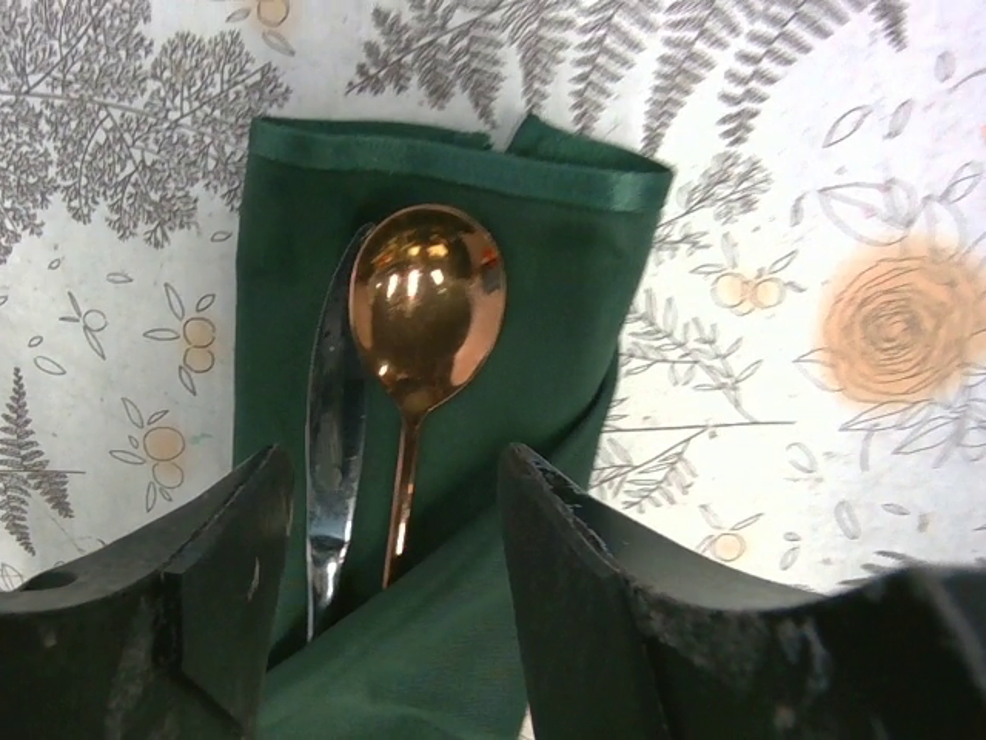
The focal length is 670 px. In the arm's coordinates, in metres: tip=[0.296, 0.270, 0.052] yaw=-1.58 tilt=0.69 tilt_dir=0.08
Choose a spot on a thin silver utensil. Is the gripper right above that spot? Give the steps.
Thin silver utensil: at (335, 407)
Spot straight below the gripper: (404, 421)
Gap right in the picture ≈ -0.020 m
Gap up in the picture ≈ 0.003 m
Picture right, in the arm's axes = (cos(yaw), sin(yaw)) = (cos(-1.58), sin(-1.58)) = (-0.009, -1.000)
Picture up, in the arm's axes = (-sin(yaw), cos(yaw)) = (1.000, -0.009)
Move = gap right · picture right + gap up · picture up = -0.020 · (-0.009, -1.000) + 0.003 · (1.000, -0.009) = (0.003, 0.020) m
New position = tip + move = (0.296, 0.270) + (0.003, 0.020) = (0.299, 0.290) m
Distance to move = √(0.003² + 0.020²) = 0.02022 m
Lined up (within 0.02 m)? 0.02022 ≥ 0.02, so no
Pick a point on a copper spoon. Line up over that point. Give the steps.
Copper spoon: at (430, 270)
Spot straight below the gripper: (404, 421)
Gap right in the picture ≈ 0.007 m
Gap up in the picture ≈ 0.040 m
Picture right, in the arm's axes = (cos(yaw), sin(yaw)) = (cos(-1.58), sin(-1.58)) = (-0.009, -1.000)
Picture up, in the arm's axes = (-sin(yaw), cos(yaw)) = (1.000, -0.009)
Move = gap right · picture right + gap up · picture up = 0.007 · (-0.009, -1.000) + 0.040 · (1.000, -0.009) = (0.040, -0.007) m
New position = tip + move = (0.296, 0.270) + (0.040, -0.007) = (0.336, 0.263) m
Distance to move = √(0.040² + (-0.007)²) = 0.041 m
Lined up already (within 0.02 m)? 0.041 ≥ 0.02, so no
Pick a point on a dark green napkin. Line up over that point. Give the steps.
Dark green napkin: at (407, 674)
Spot straight below the gripper: (404, 421)
Gap right in the picture ≈ 0.000 m
Gap up in the picture ≈ -0.079 m
Picture right, in the arm's axes = (cos(yaw), sin(yaw)) = (cos(-1.58), sin(-1.58)) = (-0.009, -1.000)
Picture up, in the arm's axes = (-sin(yaw), cos(yaw)) = (1.000, -0.009)
Move = gap right · picture right + gap up · picture up = 0.000 · (-0.009, -1.000) + (-0.079) · (1.000, -0.009) = (-0.079, 0.001) m
New position = tip + move = (0.296, 0.270) + (-0.079, 0.001) = (0.217, 0.271) m
Distance to move = √((-0.079)² + 0.001²) = 0.079 m
Lined up already (within 0.02 m)? 0.079 ≥ 0.02, so no
